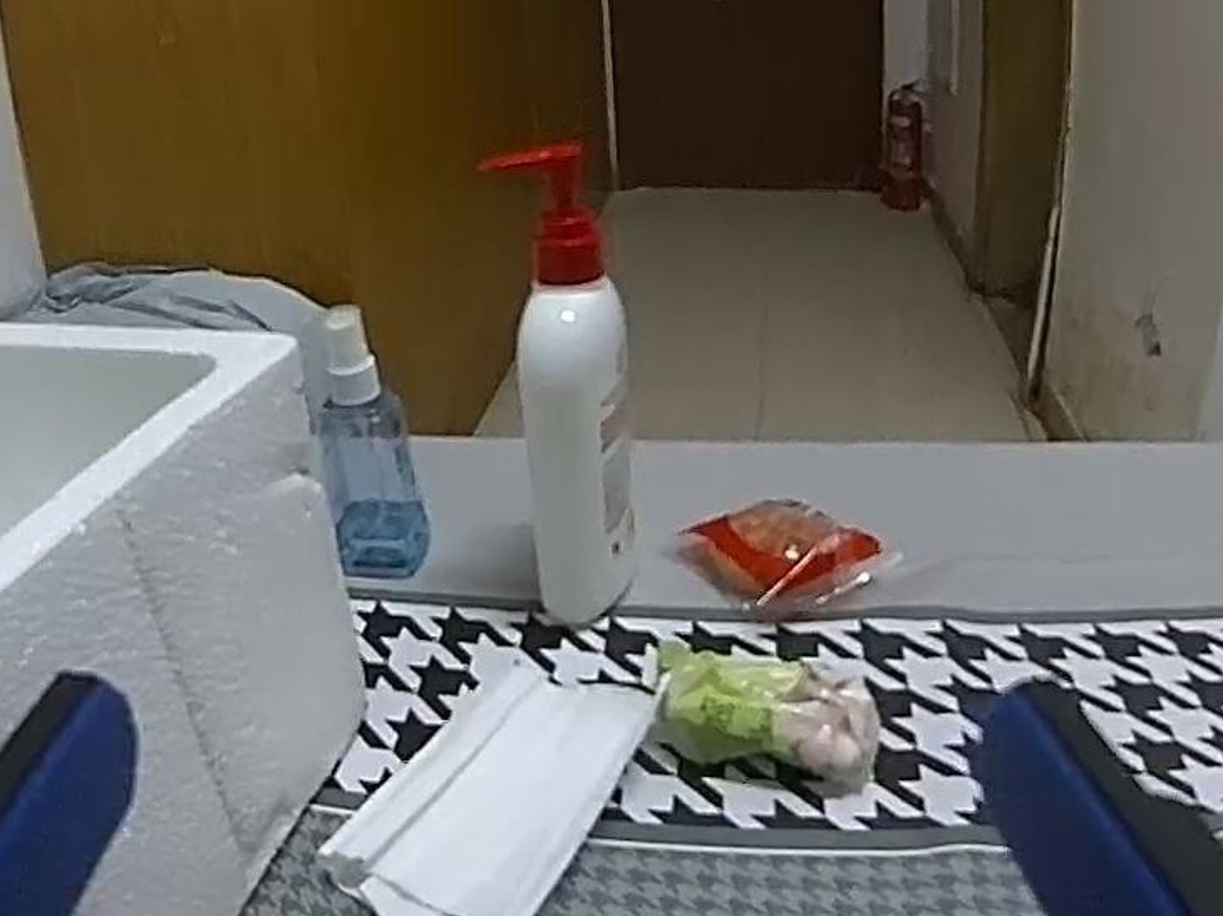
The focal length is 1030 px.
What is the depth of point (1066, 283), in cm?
192.0
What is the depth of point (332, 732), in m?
0.36
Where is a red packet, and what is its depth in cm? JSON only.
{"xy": [779, 550], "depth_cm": 43.7}
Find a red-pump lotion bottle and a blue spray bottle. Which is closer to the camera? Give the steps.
Red-pump lotion bottle: at (575, 422), depth ≈ 39.7 cm
Blue spray bottle: at (371, 474), depth ≈ 46.4 cm
Compare the depths: 39.7 < 46.4
Closer: red-pump lotion bottle
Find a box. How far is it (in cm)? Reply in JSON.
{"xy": [149, 672], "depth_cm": 25.5}
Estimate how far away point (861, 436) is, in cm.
209.7
